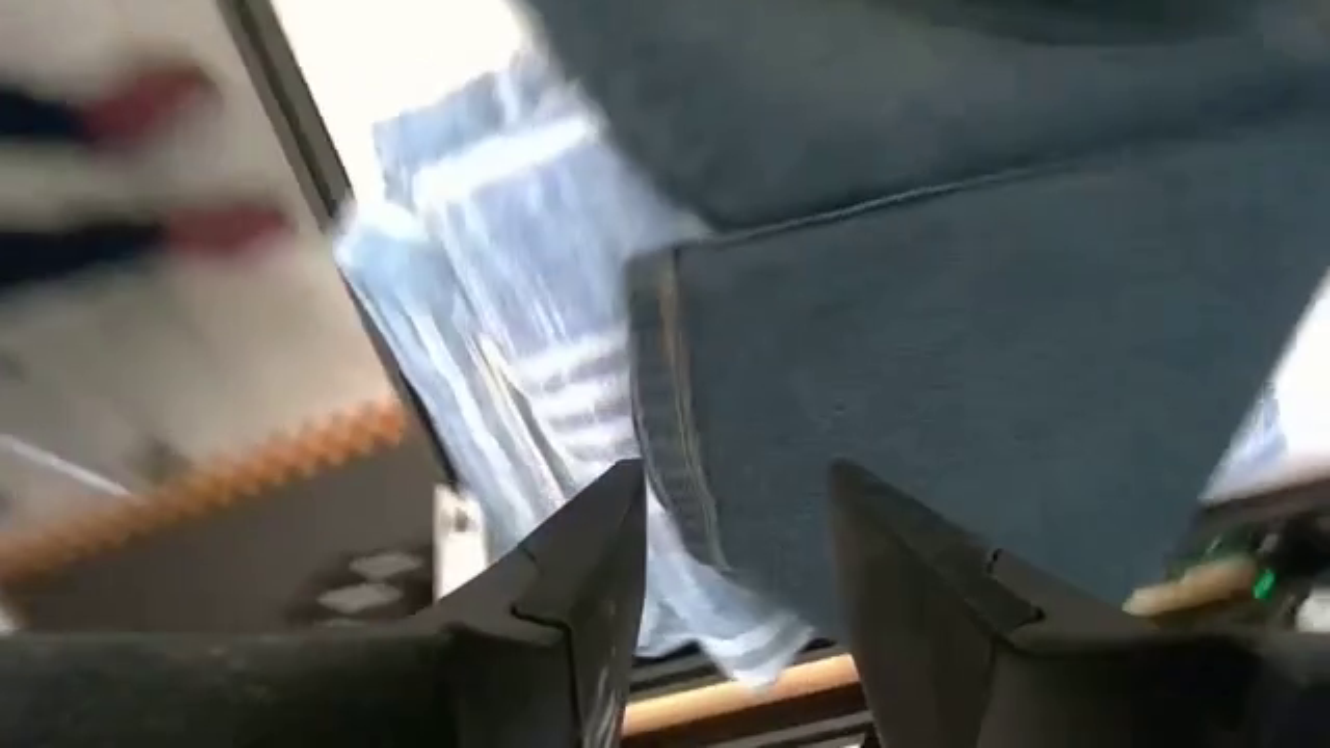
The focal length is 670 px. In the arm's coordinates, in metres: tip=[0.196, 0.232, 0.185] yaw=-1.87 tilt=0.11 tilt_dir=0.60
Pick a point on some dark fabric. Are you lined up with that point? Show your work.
Dark fabric: at (1004, 333)
Spot straight below the gripper: (730, 337)
Offset right in the picture ≈ 0.085 m
Offset up in the picture ≈ 0.002 m
Picture right, in the arm's axes = (cos(yaw), sin(yaw)) = (cos(-1.87), sin(-1.87)) = (-0.295, -0.956)
Picture up, in the arm's axes = (-sin(yaw), cos(yaw)) = (0.956, -0.295)
Move = offset right · picture right + offset up · picture up = 0.085 · (-0.295, -0.956) + 0.002 · (0.956, -0.295) = (-0.023, -0.082) m
Target = tip + move = (0.196, 0.232) + (-0.023, -0.082) = (0.173, 0.150) m
Length of the move = √((-0.023)² + (-0.082)²) = 0.085 m
Lined up (within 0.02 m)? 0.085 ≥ 0.02, so no
